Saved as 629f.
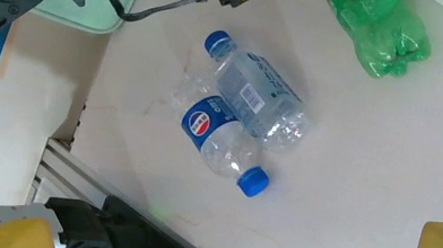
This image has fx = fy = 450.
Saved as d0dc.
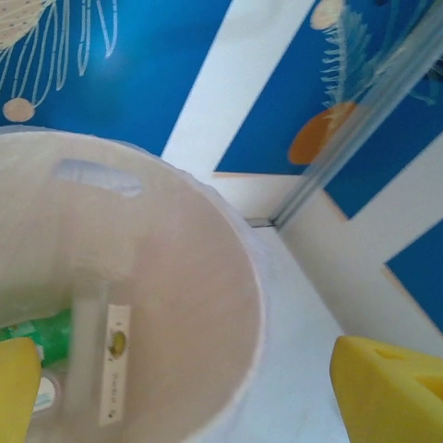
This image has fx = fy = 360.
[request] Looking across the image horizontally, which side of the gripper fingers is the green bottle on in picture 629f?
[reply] right
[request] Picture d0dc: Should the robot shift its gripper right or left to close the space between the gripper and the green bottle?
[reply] left
